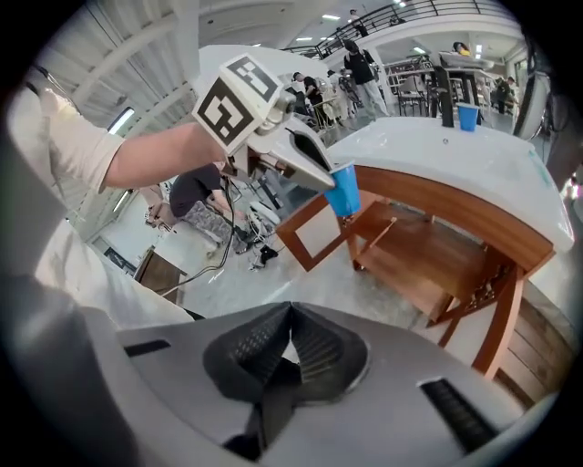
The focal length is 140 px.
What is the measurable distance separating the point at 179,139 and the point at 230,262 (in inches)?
65.74

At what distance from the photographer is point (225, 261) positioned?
65.93 inches

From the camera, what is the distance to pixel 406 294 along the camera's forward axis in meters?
0.535

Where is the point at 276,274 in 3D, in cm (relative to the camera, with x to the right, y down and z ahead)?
(-15.3, 34.4, 117.6)

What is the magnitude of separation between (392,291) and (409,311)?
0.154 m

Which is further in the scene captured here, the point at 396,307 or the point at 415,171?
the point at 396,307

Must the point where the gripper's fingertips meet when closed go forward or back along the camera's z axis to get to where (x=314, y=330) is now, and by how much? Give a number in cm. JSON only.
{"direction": "back", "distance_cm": 3.1}

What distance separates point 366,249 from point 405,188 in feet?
2.111

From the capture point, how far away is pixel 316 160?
0.186 meters

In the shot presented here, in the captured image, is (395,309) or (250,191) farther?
(250,191)

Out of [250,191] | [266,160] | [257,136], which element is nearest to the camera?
[257,136]

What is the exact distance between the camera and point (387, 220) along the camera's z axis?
529mm

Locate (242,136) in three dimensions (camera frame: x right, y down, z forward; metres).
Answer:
(-0.049, -0.094, 0.111)

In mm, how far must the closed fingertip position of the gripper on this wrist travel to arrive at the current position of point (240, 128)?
158

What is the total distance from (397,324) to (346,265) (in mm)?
492

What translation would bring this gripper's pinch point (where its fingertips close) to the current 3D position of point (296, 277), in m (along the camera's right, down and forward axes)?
(0.028, 0.286, 0.954)

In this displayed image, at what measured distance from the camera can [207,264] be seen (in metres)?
1.869

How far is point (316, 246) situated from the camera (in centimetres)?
53.6

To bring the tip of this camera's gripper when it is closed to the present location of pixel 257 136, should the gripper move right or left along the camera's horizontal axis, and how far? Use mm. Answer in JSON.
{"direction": "left", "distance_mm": 30}

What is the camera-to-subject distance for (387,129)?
1.137 ft

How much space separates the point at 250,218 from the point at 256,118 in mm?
1406

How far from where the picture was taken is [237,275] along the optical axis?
55.05 inches

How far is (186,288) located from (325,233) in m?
2.305

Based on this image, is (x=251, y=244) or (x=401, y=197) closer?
(x=401, y=197)

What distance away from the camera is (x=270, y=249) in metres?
1.319

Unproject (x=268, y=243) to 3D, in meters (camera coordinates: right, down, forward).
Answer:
(-0.282, 0.090, 1.496)

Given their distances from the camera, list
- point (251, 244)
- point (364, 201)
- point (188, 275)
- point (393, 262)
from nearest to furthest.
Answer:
point (364, 201), point (393, 262), point (251, 244), point (188, 275)
